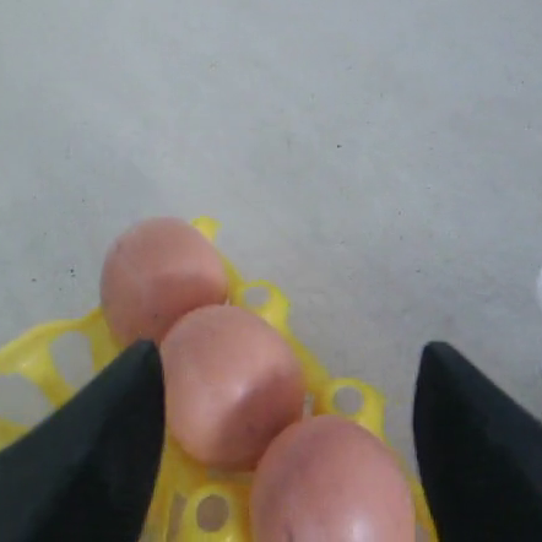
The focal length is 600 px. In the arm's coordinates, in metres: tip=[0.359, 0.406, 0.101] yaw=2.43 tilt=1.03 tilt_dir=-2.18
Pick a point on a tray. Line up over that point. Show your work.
Tray: at (30, 359)
Where the gripper would land: (315, 445)
Error right in the image: about -0.108 m
Error up in the image: about 0.048 m
Image right, in the arm's axes = (cos(yaw), sin(yaw)) = (cos(2.43), sin(2.43)) = (-0.757, 0.653)
Image up, in the arm's axes = (-sin(yaw), cos(yaw)) = (-0.653, -0.757)
Move = error right * image right + error up * image up = -0.108 * (-0.757, 0.653) + 0.048 * (-0.653, -0.757) = (0.050, -0.107) m
Target = tip + move = (0.359, 0.406) + (0.050, -0.107) = (0.409, 0.299) m
Distance to move = sqrt(0.050^2 + (-0.107)^2) = 0.118 m
Already lined up (within 0.02 m)? 0.118 >= 0.02, so no
